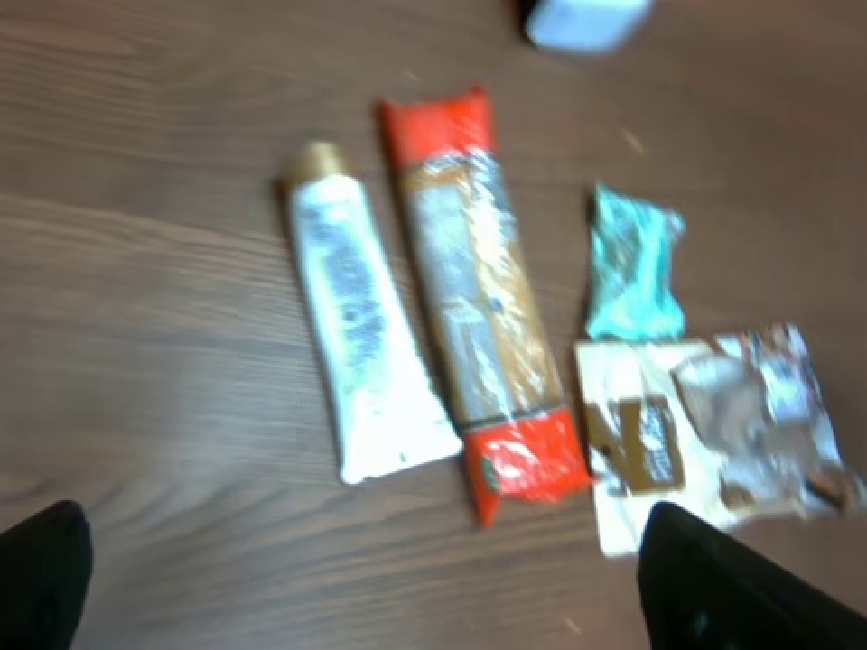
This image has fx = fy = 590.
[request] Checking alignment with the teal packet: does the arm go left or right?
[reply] Right.
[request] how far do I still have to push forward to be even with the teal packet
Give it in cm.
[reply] 37.1 cm.
